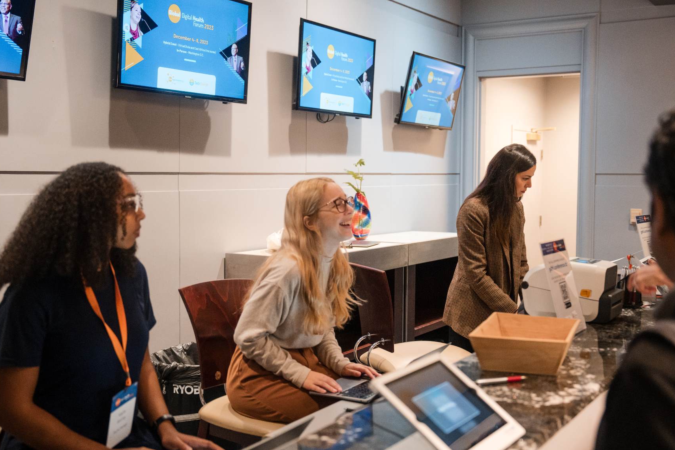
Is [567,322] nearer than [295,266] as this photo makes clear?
Yes

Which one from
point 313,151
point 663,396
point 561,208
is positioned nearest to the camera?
point 663,396

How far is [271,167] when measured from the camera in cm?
394

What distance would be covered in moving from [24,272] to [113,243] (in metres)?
0.22

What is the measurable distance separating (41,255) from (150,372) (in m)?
0.53

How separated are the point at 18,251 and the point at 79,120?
1.50m

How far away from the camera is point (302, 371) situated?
211cm

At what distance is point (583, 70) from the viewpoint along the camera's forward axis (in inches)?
212

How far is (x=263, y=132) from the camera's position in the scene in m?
3.88

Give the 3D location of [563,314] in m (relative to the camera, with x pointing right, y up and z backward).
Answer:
(0.71, -0.28, -2.07)

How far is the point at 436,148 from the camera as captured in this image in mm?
5584

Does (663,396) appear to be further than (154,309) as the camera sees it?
No

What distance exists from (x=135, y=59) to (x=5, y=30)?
1.99ft

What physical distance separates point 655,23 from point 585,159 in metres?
1.15

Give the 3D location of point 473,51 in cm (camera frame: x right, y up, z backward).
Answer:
(121, 154, -585)

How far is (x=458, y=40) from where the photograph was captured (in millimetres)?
5870

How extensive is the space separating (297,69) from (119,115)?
123 cm

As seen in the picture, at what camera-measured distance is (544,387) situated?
156 cm

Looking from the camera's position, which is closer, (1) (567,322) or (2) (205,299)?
(1) (567,322)

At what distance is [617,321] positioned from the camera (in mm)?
2304

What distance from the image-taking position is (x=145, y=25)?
3.00m

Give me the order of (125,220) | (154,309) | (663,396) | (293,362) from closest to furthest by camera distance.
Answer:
(663,396) < (125,220) < (293,362) < (154,309)

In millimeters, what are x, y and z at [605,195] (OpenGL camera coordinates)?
(2173, 239, -5353)
